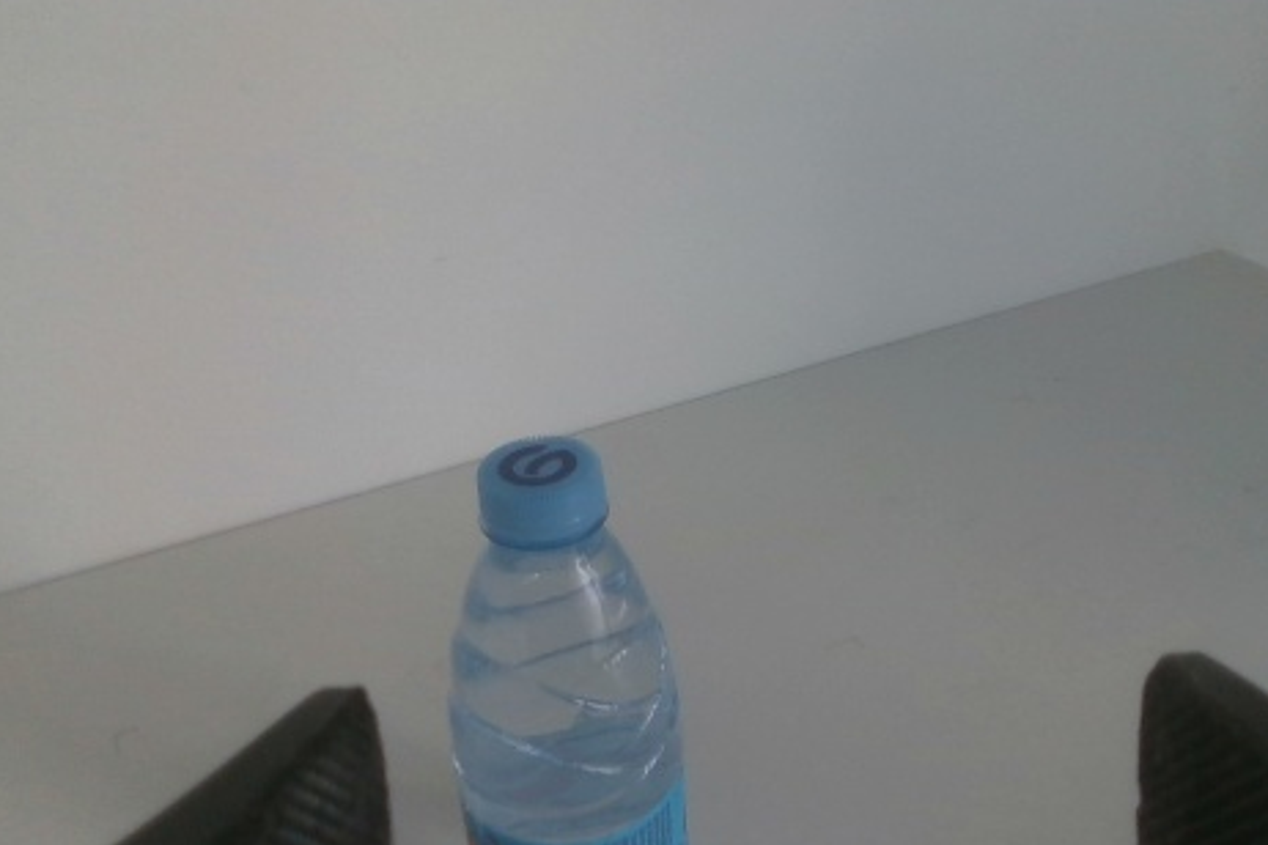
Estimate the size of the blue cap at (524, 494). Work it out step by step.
True size ~ 3.1 cm
Edges: (481, 498), (604, 487)
Apparent size = sqrt((604 - 481)**2 + (498 - 487)**2) = 123 px
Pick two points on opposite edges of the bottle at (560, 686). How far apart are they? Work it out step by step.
True size ~ 6.2 cm
Edges: (451, 693), (673, 680)
Apparent size = sqrt((673 - 451)**2 + (693 - 680)**2) = 222 px
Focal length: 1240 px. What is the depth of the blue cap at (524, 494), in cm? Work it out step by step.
Depth = focal length * true size / apparent size = 1240 * 3.1 / 123 = 31.3 cm
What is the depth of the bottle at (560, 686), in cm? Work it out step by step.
Depth = focal length * true size / apparent size = 1240 * 6.2 / 222 = 34.6 cm
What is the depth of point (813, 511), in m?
0.59
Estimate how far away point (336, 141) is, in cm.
52.9
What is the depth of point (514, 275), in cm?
60.0
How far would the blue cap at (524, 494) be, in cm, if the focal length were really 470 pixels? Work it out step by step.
Depth = focal length * true size / apparent size = 470 * 3.1 / 123 = 11.8 cm
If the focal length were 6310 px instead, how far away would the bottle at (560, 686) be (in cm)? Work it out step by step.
Depth = focal length * true size / apparent size = 6310 * 6.2 / 222 = 176.2 cm
